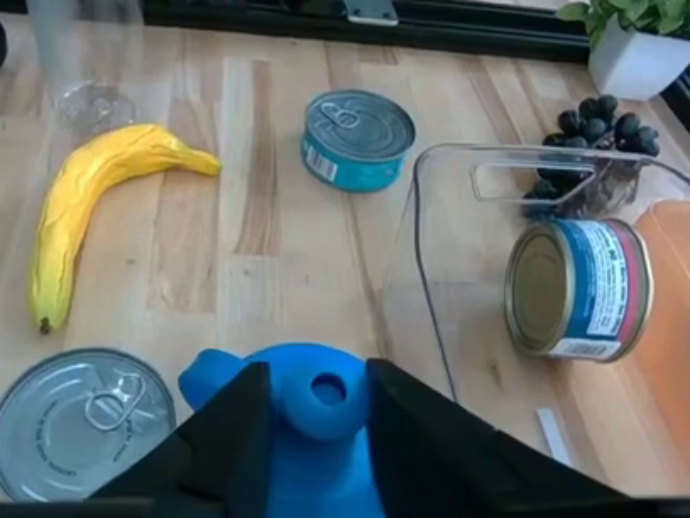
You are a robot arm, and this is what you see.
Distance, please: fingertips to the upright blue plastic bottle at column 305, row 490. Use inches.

0.8

